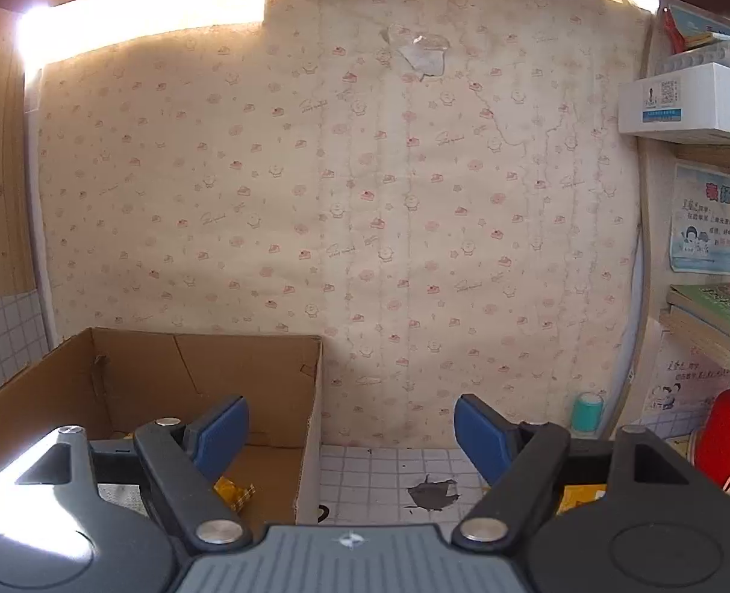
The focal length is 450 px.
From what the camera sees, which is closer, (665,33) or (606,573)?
(606,573)

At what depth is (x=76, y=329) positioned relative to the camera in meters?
0.393

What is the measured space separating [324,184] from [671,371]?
370 millimetres

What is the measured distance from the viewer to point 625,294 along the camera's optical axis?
1.175 feet

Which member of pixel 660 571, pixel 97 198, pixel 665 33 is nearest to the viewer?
pixel 660 571

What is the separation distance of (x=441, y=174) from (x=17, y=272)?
0.413m

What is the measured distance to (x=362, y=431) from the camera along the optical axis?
41.7cm

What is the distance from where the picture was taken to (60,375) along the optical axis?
312 millimetres

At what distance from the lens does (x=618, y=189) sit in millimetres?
331

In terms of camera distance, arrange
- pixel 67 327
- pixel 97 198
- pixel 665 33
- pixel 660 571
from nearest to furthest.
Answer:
pixel 660 571 → pixel 665 33 → pixel 97 198 → pixel 67 327

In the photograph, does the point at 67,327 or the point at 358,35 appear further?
the point at 67,327

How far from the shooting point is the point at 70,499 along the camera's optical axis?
0.059m

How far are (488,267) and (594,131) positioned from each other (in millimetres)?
149

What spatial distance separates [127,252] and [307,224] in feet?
0.559

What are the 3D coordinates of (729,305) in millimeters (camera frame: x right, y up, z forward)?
(305, -9, 283)

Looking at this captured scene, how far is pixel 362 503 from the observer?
0.341 metres

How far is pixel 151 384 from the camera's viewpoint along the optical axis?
0.377 metres

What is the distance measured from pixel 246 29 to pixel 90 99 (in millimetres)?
162

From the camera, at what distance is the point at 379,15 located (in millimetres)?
299

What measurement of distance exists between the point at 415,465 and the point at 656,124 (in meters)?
0.344

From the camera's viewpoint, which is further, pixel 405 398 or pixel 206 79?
pixel 405 398

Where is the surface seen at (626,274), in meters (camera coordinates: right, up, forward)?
(0.234, 0.019, 0.352)

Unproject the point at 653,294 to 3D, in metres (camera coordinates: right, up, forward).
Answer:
(0.258, 0.001, 0.341)
